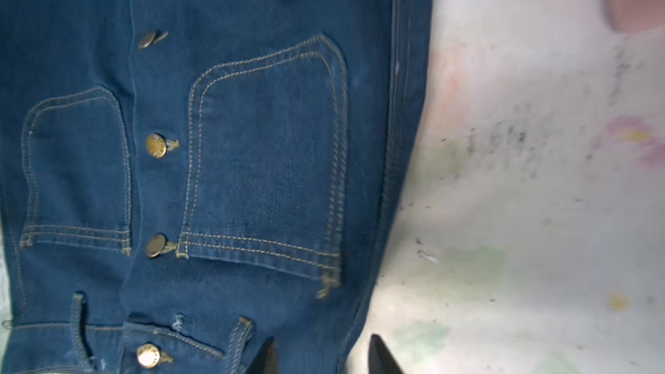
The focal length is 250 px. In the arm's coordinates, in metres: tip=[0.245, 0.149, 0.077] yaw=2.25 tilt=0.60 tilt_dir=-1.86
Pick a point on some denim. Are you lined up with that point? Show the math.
Denim: pixel (277, 82)
Where the gripper would land if it went straight down: (353, 297)
Error right in the image ≈ -0.039 m
Error up in the image ≈ 0.117 m
Image right, in the arm's axes = (cos(yaw), sin(yaw)) = (cos(2.25), sin(2.25)) = (-0.628, 0.778)
Image up, in the arm's axes = (-sin(yaw), cos(yaw)) = (-0.778, -0.628)
Move = error right × image right + error up × image up = -0.039 × (-0.628, 0.778) + 0.117 × (-0.778, -0.628) = (-0.067, -0.104) m
Target = tip + move = (0.245, 0.149) + (-0.067, -0.104) = (0.178, 0.045) m
Length of the move = √((-0.067)² + (-0.104)²) = 0.124 m
Lined up (within 0.02 m)? 0.124 ≥ 0.02, so no
